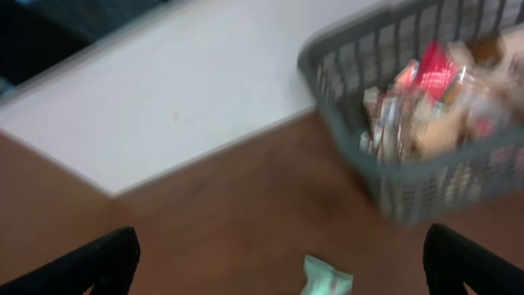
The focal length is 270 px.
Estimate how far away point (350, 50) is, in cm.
46.2
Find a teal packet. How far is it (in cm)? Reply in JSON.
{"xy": [330, 282], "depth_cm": 43.7}
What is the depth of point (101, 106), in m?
0.62
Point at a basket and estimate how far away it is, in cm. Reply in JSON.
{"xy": [354, 60], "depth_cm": 47.6}
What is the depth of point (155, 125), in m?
0.69
